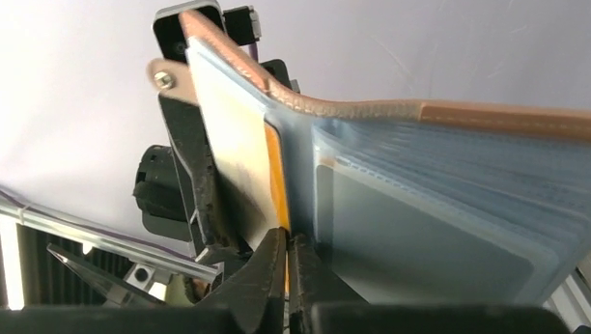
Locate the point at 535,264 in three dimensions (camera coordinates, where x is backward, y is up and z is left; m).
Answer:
(-0.098, -0.023, -0.057)

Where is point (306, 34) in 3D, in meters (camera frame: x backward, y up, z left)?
(-0.555, 0.173, -0.015)

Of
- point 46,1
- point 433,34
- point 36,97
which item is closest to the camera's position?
point 433,34

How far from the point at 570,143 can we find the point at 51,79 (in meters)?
0.71

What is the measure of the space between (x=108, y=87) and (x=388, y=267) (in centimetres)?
61.3

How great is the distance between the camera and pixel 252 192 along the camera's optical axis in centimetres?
15.5

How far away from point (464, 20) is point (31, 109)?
653mm

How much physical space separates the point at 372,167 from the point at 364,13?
18.73 inches

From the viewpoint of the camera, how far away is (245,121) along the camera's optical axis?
0.13 metres

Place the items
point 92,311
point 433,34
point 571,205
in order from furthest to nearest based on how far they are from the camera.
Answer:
point 433,34
point 571,205
point 92,311

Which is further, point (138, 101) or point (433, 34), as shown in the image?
point (138, 101)

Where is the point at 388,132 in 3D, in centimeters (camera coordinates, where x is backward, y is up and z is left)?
(-10.1, 0.8, -2.2)

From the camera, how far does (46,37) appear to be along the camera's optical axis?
607 millimetres

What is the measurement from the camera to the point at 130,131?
661mm

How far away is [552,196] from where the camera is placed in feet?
0.30

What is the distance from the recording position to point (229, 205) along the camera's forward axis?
7.23 inches

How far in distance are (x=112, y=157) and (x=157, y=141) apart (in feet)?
0.30

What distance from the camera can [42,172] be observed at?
2.375 feet

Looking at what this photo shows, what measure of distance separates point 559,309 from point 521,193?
51.1 centimetres

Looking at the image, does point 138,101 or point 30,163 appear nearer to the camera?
point 138,101

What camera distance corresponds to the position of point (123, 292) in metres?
0.64

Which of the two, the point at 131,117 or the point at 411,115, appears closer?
the point at 411,115

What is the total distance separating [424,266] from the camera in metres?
0.12
